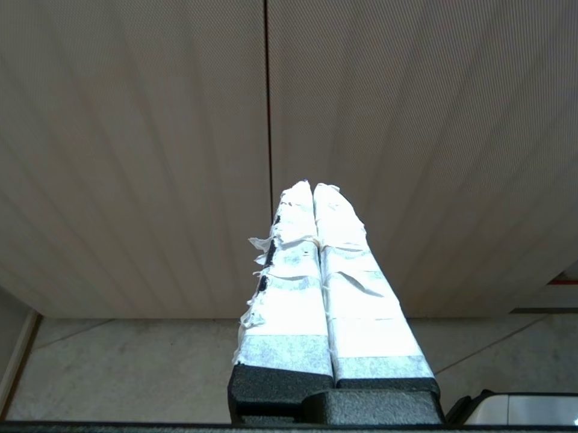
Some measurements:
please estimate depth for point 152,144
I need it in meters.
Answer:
roughly 0.345 m
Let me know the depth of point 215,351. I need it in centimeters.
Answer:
roughly 73.8 cm
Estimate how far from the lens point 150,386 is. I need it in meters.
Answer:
roughly 0.698 m
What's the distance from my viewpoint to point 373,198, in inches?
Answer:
roughly 16.4 in
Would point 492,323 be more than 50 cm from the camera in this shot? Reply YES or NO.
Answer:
YES
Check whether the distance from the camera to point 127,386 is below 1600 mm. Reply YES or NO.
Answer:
YES
